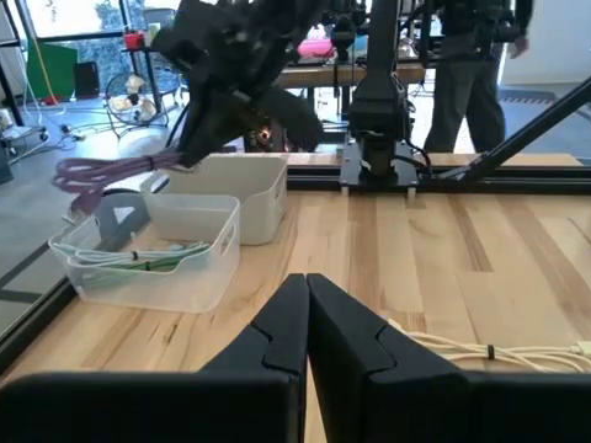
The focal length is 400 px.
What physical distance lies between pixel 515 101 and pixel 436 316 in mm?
4095

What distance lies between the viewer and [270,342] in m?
0.067

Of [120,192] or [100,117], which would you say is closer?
[120,192]

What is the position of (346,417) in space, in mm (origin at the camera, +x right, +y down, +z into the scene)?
(9, 35, 70)

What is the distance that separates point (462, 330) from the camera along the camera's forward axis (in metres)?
0.398

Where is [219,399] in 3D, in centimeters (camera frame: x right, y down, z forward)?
(-0.7, 1.6, 3.5)

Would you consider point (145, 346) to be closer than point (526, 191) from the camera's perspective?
Yes

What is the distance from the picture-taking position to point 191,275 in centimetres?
40.4

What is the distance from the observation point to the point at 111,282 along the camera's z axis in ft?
1.396

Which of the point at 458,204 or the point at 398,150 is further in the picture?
the point at 398,150

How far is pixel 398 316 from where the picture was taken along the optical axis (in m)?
0.418

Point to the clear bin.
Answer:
(152, 246)

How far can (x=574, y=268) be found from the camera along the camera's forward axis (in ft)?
1.557

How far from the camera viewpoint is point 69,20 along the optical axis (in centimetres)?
403.9

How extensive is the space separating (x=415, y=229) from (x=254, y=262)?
231 millimetres

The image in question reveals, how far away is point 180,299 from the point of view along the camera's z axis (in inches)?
16.71

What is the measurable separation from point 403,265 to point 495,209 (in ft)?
0.685

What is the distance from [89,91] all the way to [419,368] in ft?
16.768
